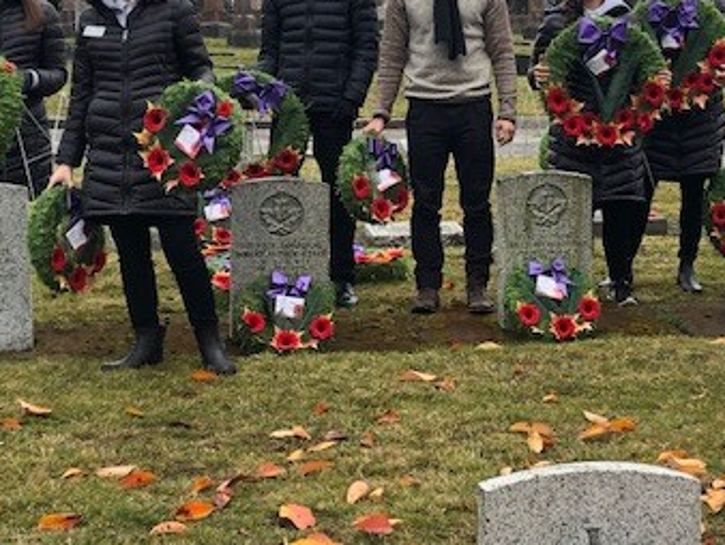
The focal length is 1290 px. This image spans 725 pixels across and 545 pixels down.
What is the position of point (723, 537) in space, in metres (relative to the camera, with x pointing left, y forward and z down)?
(-1.09, 3.87, 0.80)

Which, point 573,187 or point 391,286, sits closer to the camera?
point 573,187

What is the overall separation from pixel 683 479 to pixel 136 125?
11.2ft

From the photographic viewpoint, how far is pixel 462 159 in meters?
6.72

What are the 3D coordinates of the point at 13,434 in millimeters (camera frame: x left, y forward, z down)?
(1303, 4993, 603)

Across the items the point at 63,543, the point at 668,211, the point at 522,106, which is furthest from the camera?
the point at 522,106

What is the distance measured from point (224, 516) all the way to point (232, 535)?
0.57 ft

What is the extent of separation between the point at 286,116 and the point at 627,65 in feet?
5.98

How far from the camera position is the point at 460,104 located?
6604mm

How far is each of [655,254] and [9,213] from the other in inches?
179

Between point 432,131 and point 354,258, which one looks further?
point 354,258

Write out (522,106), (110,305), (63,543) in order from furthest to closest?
(522,106), (110,305), (63,543)

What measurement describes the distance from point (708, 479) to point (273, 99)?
3.38 metres

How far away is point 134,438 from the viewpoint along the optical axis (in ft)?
16.2

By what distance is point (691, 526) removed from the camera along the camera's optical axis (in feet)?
9.38

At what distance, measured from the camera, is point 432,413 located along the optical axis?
512cm

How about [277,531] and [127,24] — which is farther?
[127,24]

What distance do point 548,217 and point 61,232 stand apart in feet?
7.76

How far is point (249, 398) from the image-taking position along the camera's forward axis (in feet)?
17.7

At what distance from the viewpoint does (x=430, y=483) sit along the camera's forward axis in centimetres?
434

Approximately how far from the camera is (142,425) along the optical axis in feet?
16.6

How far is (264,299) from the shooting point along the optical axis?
248 inches

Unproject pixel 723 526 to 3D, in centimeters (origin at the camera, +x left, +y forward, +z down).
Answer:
(-112, 395, 78)
